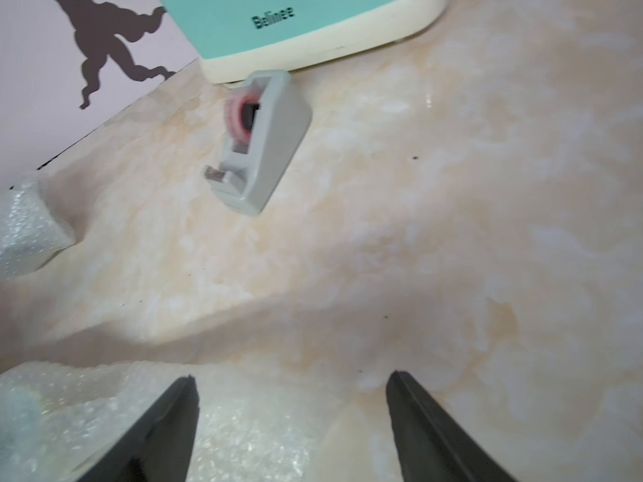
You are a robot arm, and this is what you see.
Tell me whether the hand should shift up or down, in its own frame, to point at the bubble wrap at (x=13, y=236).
Shift down.
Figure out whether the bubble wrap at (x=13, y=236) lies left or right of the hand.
The bubble wrap at (x=13, y=236)? left.
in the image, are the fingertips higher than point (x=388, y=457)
Yes.
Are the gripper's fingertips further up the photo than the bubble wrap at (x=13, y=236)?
No.
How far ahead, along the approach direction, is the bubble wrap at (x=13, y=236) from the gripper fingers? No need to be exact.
About 22 centimetres, forward only.
